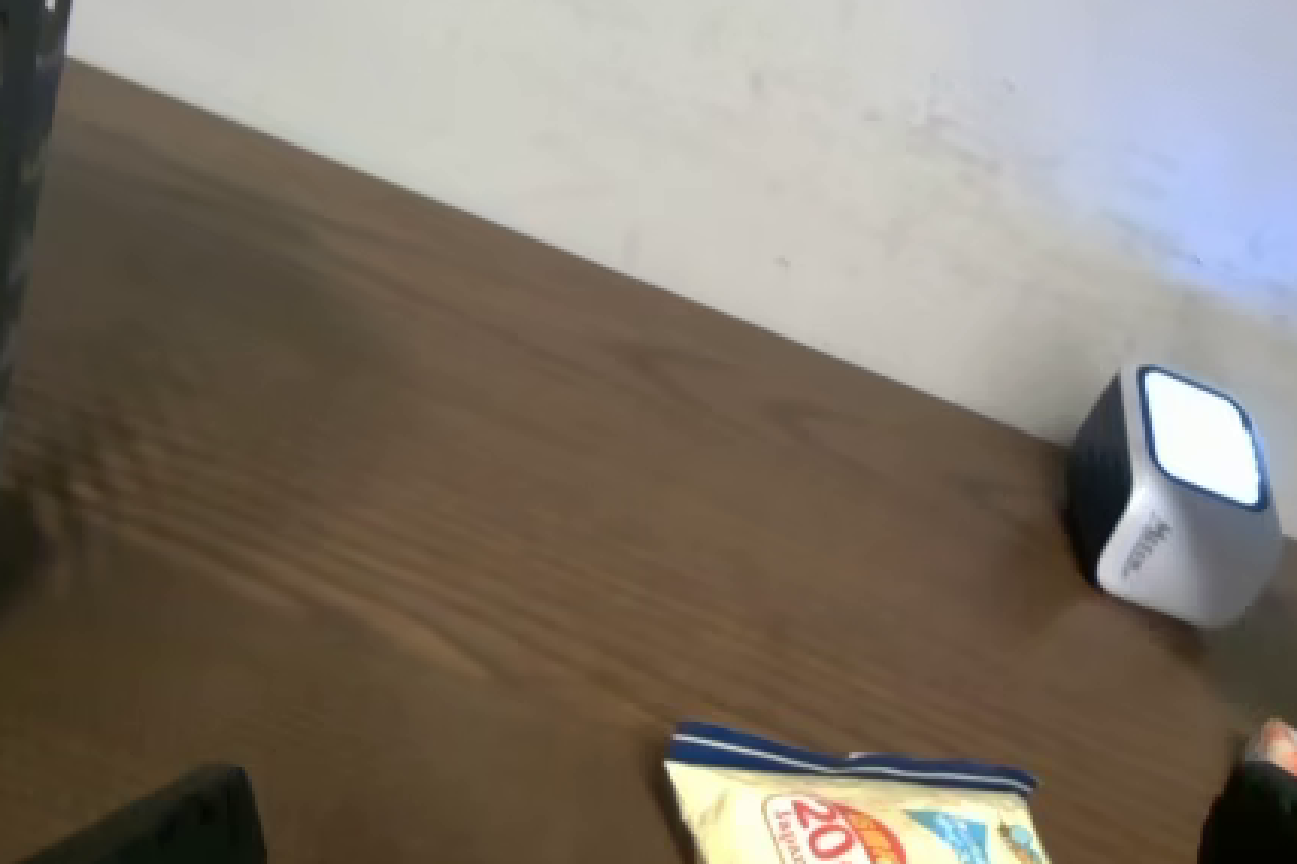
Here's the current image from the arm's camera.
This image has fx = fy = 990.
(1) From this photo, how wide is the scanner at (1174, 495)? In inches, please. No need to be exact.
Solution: 5 in
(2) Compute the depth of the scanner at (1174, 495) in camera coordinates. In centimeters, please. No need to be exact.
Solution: 48 cm
